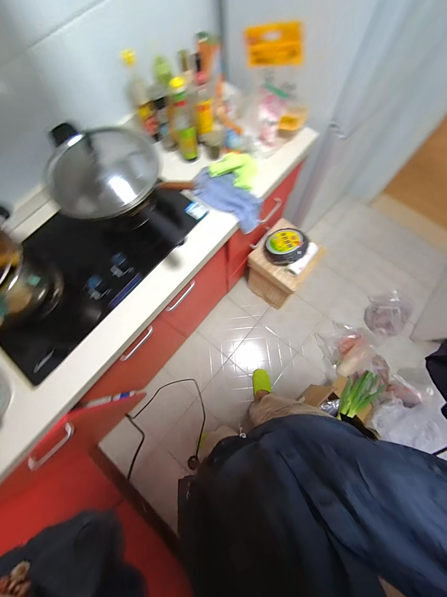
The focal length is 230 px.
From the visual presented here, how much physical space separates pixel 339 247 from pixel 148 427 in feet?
5.295

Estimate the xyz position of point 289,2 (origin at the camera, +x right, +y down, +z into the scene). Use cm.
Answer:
(21.0, -94.1, 73.5)

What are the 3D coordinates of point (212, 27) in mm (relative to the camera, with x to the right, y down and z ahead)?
(-44, -1045, 892)

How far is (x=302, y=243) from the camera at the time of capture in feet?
3.447

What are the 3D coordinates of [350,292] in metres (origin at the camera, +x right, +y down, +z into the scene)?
(0.861, -0.042, 1.558)

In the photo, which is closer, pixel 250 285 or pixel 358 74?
pixel 358 74

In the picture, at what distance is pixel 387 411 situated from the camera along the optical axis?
3.223 ft

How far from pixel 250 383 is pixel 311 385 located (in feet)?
1.153

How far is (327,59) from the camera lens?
748 mm

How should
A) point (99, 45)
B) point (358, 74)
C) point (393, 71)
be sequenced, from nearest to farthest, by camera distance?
point (358, 74) < point (99, 45) < point (393, 71)

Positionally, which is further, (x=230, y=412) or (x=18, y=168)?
(x=230, y=412)

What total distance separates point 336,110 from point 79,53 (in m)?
0.966

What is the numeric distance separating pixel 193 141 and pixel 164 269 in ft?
1.504

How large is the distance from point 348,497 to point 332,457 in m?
0.047

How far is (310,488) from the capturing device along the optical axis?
0.814 feet

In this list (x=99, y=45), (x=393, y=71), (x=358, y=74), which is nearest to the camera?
(x=358, y=74)

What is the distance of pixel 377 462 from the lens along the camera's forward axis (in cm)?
23.1

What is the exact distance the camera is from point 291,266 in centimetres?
109.3

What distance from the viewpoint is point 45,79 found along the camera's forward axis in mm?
852

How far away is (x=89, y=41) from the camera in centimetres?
84.1

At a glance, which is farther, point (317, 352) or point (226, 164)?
point (317, 352)

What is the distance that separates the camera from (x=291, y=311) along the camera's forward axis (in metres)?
1.499

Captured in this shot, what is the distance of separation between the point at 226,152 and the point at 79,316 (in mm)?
797
